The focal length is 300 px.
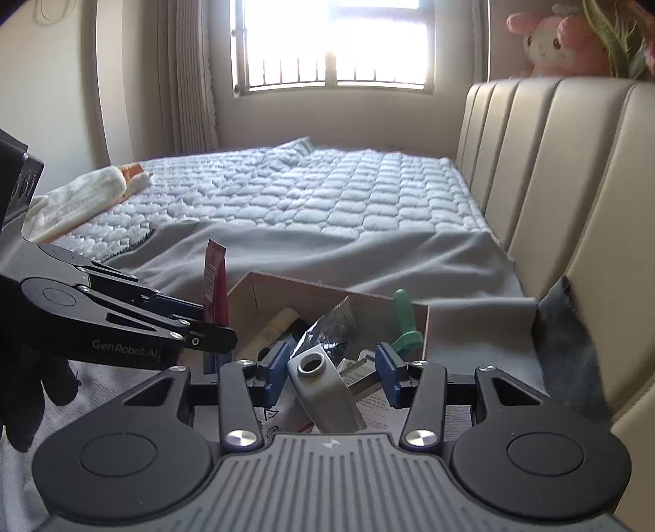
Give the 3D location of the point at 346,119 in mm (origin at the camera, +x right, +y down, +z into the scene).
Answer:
(97, -1061, 1886)

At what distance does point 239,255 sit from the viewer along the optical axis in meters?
0.450

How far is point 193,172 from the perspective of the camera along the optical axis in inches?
40.31

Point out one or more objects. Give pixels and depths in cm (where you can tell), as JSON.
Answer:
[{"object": "quilted mattress", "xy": [319, 192], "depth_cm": 74.5}, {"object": "dark foil packet", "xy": [331, 323], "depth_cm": 26.7}, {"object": "box", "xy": [294, 289], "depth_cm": 32.0}, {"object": "pink plush", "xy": [548, 41]}, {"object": "dark cloth", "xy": [569, 348], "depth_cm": 23.8}, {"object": "white charger plug", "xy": [327, 389]}]

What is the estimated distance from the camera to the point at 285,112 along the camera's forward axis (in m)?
1.934

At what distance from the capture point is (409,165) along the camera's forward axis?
3.219 ft

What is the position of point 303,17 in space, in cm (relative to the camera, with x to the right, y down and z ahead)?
(-19.9, -178.5, 154.8)

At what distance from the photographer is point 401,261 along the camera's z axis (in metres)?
0.444

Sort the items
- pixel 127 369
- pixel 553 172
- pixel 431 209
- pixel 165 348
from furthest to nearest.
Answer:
1. pixel 431 209
2. pixel 553 172
3. pixel 127 369
4. pixel 165 348

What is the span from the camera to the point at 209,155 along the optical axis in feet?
4.142

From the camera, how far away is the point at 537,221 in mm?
367

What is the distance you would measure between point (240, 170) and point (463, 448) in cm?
106.6

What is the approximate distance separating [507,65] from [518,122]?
2.182 feet

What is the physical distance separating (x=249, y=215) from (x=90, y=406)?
0.499m

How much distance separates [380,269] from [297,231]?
0.166m

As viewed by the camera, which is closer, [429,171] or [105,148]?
[429,171]

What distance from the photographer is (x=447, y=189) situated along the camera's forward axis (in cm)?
78.0

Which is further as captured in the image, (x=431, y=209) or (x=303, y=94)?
(x=303, y=94)
